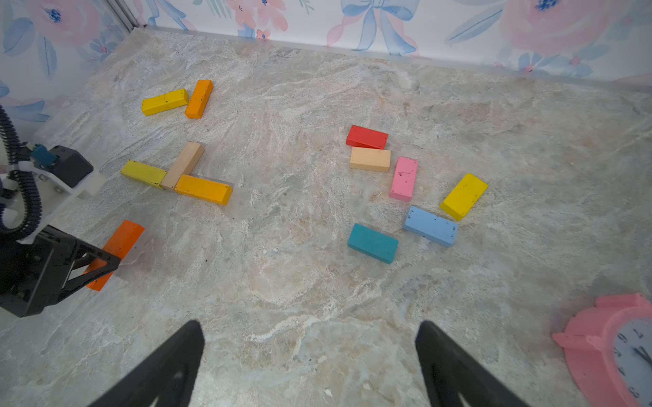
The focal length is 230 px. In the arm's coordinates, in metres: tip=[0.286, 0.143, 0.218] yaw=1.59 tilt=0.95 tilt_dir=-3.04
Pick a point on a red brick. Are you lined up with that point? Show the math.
Red brick: pixel (367, 136)
Spot straight below the gripper: (331, 333)
Error right in the image ≈ 0.066 m
Error up in the image ≈ 0.265 m
Image right, in the arm's axes = (cos(yaw), sin(yaw)) = (cos(1.59), sin(1.59)) = (-0.019, 1.000)
Image up, in the arm's axes = (-sin(yaw), cos(yaw)) = (-1.000, -0.019)
Move = error right * image right + error up * image up = 0.066 * (-0.019, 1.000) + 0.265 * (-1.000, -0.019) = (-0.266, 0.061) m
Target = tip + move = (0.286, 0.143) + (-0.266, 0.061) = (0.020, 0.204) m
Length of the move = sqrt((-0.266)^2 + 0.061^2) = 0.273 m
Lined up (within 0.02 m)? 0.273 >= 0.02, so no
